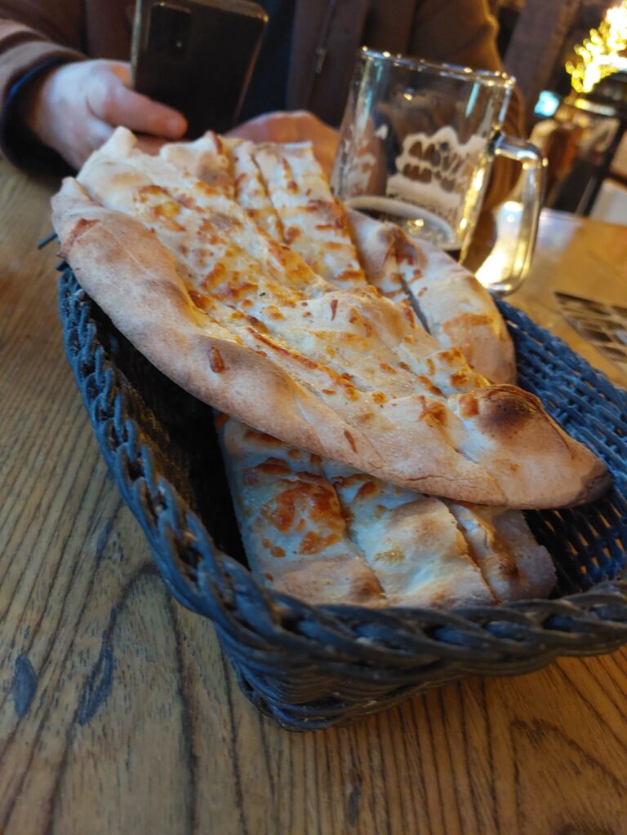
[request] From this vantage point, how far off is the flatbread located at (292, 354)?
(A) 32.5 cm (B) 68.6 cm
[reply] A
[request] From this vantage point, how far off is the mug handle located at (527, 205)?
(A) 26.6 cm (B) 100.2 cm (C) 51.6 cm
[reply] C
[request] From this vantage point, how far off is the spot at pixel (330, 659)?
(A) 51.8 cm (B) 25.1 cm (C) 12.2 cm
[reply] B
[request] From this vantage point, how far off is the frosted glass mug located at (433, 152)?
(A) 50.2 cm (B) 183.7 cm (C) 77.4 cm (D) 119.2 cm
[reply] A
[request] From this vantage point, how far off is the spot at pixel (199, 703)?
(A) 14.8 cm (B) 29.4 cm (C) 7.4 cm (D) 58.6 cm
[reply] B
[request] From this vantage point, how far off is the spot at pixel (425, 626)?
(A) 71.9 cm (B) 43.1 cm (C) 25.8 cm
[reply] C
